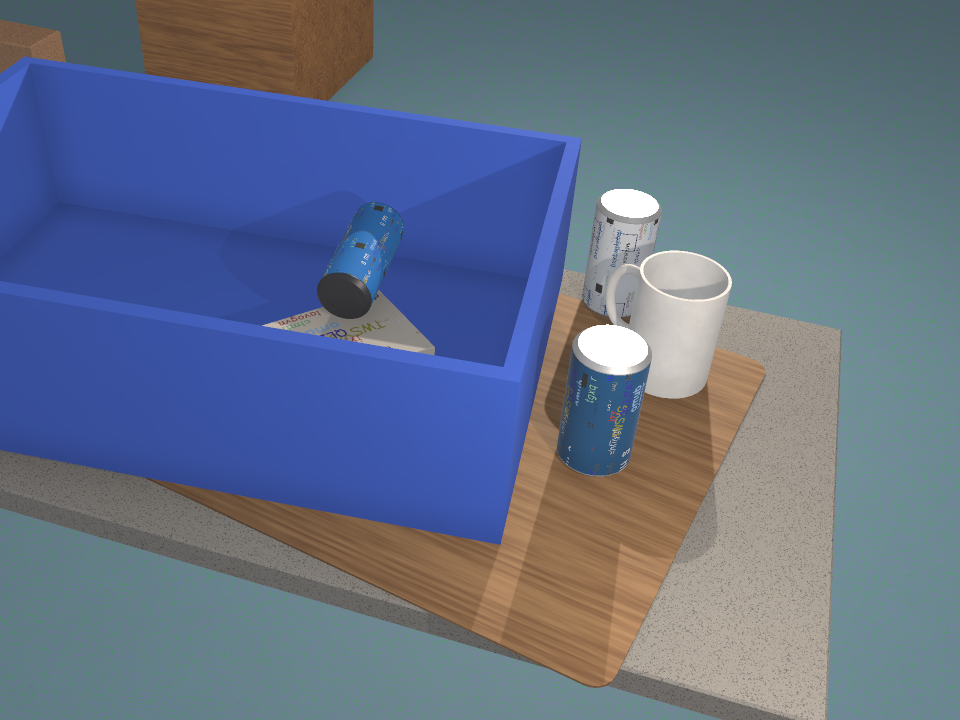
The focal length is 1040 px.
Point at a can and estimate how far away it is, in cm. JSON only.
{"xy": [360, 261], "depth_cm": 97.5}
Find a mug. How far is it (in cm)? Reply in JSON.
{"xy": [675, 319], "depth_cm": 94.7}
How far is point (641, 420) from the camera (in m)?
0.974
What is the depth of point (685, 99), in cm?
311.6
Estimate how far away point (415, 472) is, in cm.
81.0
